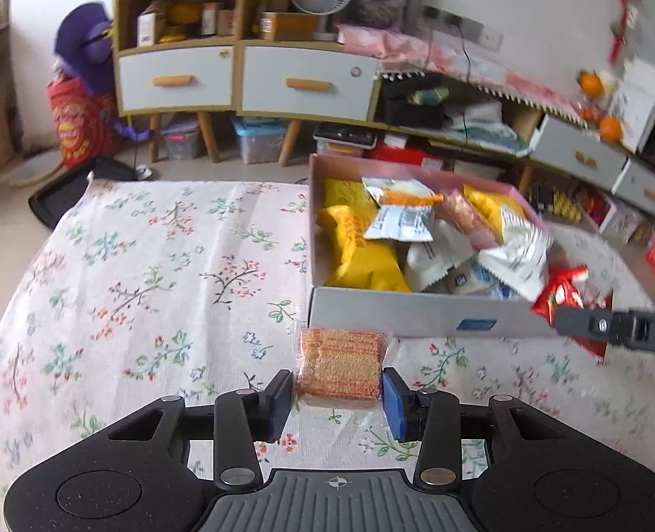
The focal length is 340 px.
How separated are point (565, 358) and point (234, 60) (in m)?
0.962

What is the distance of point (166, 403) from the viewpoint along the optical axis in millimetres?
86

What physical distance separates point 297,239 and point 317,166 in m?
0.088

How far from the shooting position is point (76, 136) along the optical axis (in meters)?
0.896

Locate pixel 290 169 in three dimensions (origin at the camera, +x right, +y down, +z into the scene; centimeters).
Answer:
(-11.9, -31.1, 106.2)

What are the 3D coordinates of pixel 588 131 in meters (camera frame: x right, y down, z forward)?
(0.894, -0.492, 0.862)

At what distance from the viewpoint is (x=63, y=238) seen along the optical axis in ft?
0.905

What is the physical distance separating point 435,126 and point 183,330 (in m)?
0.941

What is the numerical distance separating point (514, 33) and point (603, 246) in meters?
1.003

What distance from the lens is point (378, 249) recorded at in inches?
9.38

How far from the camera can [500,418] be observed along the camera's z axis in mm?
76

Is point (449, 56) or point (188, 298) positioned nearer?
point (188, 298)

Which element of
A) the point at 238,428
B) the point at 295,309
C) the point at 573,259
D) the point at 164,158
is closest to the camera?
the point at 238,428

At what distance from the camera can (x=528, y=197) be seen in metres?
1.115

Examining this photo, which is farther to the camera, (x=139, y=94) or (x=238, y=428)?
(x=139, y=94)

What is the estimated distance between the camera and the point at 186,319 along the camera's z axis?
0.234 meters

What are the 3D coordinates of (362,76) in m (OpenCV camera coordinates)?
(0.090, -0.523, 0.834)

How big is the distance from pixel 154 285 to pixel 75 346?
0.084m

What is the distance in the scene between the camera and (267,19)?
2.389 feet

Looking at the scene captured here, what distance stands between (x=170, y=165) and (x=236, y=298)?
952 mm

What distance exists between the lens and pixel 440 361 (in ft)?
0.759

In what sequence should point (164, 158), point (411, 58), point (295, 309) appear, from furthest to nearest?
point (164, 158), point (411, 58), point (295, 309)

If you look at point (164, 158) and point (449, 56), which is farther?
point (164, 158)
